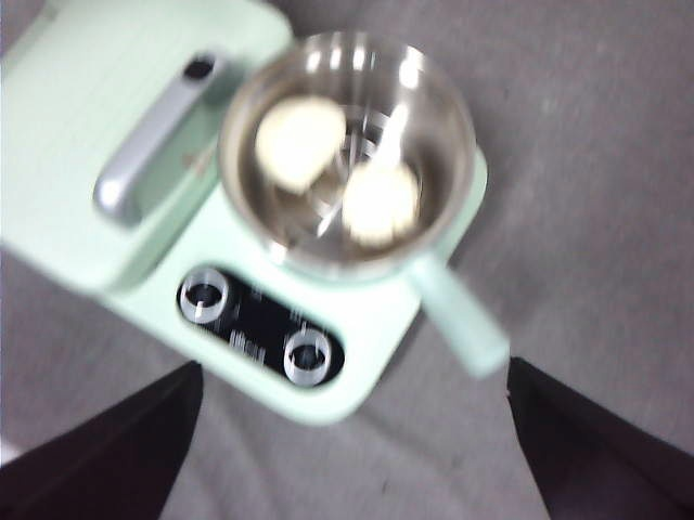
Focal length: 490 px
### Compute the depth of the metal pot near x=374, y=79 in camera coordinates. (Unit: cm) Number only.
32.2

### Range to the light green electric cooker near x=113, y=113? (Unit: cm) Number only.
34.5

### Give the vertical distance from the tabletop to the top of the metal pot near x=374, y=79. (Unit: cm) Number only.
15.3

